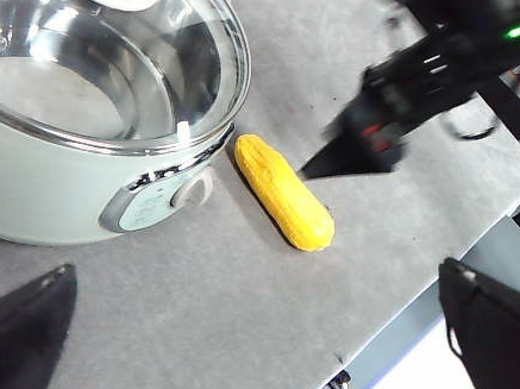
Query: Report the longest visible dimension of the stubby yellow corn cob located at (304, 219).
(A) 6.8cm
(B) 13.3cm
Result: (B) 13.3cm
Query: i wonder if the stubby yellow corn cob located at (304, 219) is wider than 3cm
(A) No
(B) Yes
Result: (B) Yes
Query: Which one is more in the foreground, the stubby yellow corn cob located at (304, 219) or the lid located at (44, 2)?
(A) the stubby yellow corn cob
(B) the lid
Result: (B) the lid
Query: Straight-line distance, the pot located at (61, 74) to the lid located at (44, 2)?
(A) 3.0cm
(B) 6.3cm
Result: (B) 6.3cm
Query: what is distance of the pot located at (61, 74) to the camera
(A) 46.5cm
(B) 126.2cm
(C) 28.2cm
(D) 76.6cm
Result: (A) 46.5cm
